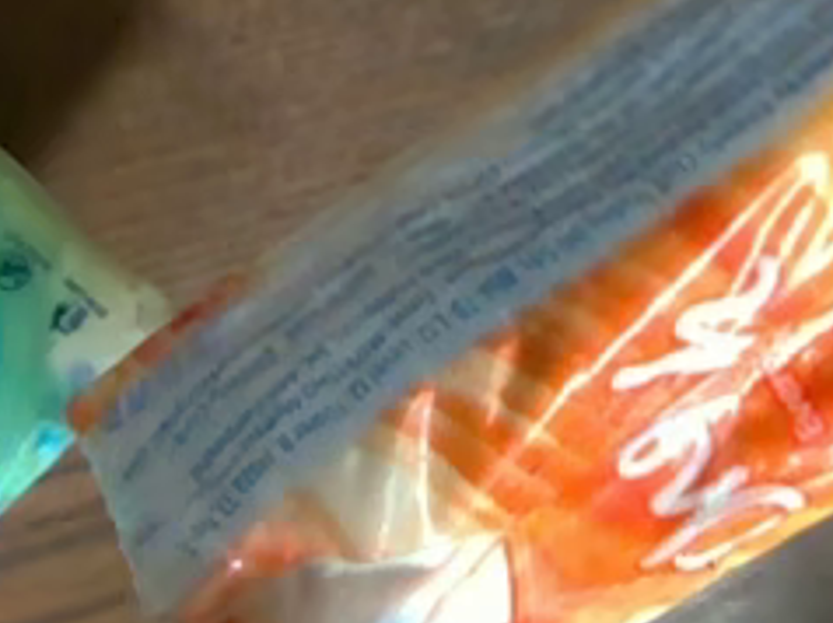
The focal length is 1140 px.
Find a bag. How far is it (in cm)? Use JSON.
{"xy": [663, 313], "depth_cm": 7.4}
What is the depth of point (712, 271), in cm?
7.4
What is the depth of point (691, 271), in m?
0.073
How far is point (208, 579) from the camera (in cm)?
7.2
